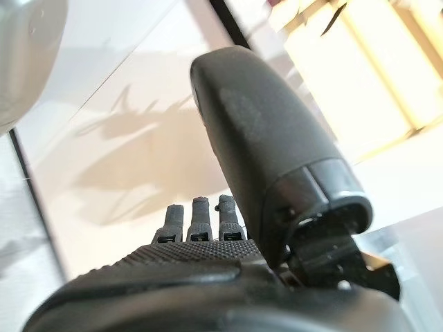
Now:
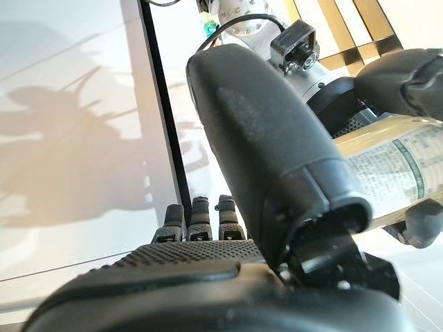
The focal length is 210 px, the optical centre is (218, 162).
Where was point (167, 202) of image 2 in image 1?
hidden
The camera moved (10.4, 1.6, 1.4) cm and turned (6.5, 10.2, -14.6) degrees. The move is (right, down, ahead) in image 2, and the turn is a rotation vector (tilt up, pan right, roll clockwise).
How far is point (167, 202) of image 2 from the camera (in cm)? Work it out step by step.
In image 1: hidden, so can't triangulate
Depth by eye ≈ 34.4 cm
